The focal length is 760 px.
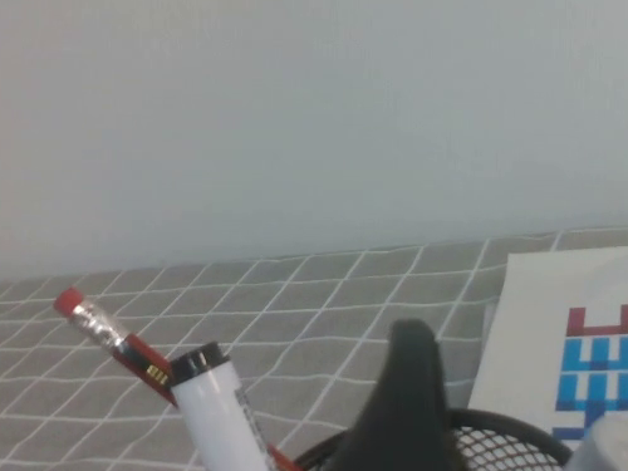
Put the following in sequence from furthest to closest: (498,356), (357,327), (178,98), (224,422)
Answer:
(178,98) → (357,327) → (498,356) → (224,422)

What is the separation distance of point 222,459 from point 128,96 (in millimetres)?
466

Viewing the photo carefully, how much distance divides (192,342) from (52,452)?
0.371 feet

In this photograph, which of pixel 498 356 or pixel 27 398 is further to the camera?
pixel 27 398

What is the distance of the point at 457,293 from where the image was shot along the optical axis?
18.31 inches

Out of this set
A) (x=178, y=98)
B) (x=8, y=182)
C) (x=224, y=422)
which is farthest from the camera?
(x=8, y=182)

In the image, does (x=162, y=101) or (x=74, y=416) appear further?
(x=162, y=101)

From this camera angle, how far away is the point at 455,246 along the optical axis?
1.722 feet

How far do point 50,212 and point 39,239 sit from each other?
38mm

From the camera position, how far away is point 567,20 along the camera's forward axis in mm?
438

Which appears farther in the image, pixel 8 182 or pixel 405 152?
pixel 8 182

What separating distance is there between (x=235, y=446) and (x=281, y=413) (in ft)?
0.76

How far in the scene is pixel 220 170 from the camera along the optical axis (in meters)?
0.59

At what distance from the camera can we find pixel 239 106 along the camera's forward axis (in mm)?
558

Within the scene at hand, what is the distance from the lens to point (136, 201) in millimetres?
647

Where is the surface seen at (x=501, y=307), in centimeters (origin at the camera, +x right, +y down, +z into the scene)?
(10.4, 4.0, 41.7)

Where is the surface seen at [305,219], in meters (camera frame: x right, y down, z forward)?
(-0.006, -0.013, 0.584)

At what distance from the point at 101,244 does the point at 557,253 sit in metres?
0.41

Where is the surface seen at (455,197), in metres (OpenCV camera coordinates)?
(0.098, -0.026, 0.523)

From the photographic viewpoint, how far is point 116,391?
0.48 metres

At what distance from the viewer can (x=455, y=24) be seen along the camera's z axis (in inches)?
18.31

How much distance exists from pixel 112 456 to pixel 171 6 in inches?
12.15

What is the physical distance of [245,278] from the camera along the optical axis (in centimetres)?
58.6
